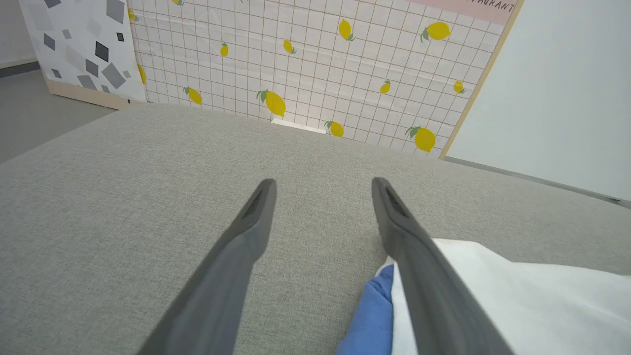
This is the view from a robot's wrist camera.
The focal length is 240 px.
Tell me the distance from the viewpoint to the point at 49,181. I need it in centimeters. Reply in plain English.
The point at 49,181 appears at a camera distance of 25.3 cm.

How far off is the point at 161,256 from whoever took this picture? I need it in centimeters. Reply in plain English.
The z-distance from the camera to the point at 161,256 is 20.4 cm.

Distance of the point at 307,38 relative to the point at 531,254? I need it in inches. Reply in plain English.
The 3D distance between the point at 531,254 and the point at 307,38 comes to 32.5 in.

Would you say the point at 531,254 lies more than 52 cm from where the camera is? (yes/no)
no

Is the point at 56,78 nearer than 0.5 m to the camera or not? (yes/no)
no

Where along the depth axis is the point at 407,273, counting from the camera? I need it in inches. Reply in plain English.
Relative to the camera, the point at 407,273 sits at a depth of 3.3 in.

